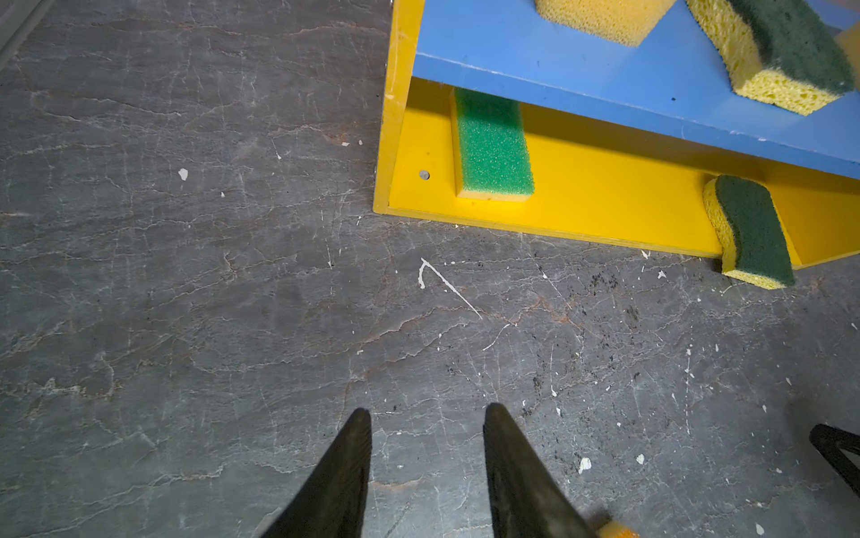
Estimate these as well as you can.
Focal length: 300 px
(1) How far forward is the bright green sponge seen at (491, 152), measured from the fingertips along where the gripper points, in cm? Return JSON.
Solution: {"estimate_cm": 22.3}
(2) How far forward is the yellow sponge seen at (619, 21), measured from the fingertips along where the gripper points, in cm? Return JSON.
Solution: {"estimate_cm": 14.4}
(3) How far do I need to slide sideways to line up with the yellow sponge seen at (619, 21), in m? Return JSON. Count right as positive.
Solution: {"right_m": 0.110}
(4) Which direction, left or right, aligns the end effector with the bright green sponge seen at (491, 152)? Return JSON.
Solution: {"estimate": "right"}
